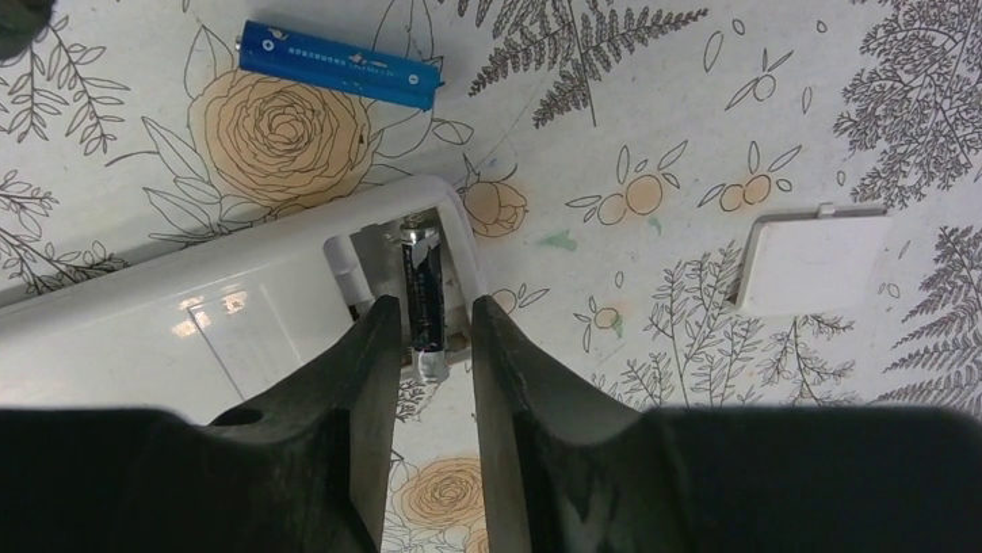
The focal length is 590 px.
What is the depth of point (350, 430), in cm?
7.4
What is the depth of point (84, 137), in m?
0.129
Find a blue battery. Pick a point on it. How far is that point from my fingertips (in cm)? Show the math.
Where the fingertips would meet: at (434, 306), depth: about 14.9 cm
Blue battery: at (286, 54), depth: about 12.0 cm
Forward = object depth - fingertip depth = 12.0 - 14.9 = -2.9 cm
Right of the fingertips: about -3.0 cm
Down from the fingertips: about -5.5 cm
Distance = sqrt(forward^2 + right^2 + down^2) = sqrt((-2.9)^2 + (-3.0)^2 + (-5.5)^2) = 6.9 cm
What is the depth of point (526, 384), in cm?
8.6
